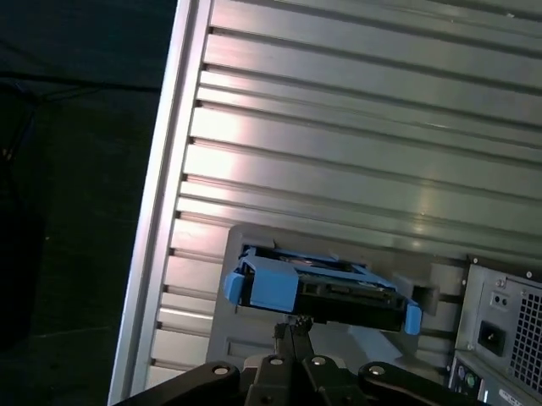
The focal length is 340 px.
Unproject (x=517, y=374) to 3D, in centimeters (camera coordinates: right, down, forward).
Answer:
(21.3, 14.5, 28.7)

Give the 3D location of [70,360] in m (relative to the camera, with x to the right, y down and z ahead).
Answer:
(-0.702, 0.540, 1.160)

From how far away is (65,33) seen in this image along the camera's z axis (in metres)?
1.16

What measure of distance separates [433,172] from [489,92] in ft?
0.35

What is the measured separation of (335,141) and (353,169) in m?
0.04

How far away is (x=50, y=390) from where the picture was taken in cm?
116.1

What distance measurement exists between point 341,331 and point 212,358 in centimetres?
13.6

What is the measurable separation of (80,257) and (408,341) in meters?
1.14

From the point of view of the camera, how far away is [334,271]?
0.808ft

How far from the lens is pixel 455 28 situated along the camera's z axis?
0.36m

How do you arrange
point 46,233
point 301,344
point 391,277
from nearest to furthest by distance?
point 301,344 → point 391,277 → point 46,233

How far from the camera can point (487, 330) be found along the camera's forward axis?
0.33 meters

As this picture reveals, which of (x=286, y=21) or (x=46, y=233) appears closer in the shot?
(x=286, y=21)

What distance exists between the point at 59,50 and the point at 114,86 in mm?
269

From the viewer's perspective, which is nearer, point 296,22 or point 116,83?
point 296,22

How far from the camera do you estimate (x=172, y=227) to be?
355mm

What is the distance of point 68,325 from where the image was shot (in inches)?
45.55

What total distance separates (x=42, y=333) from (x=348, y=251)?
125.2 centimetres

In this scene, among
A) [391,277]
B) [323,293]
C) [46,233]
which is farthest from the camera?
[46,233]

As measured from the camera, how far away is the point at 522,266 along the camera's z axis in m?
0.28

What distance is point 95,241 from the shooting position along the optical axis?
115.6cm

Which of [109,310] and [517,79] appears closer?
[517,79]

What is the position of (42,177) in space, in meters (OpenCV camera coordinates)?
(-0.795, -0.103, 1.153)
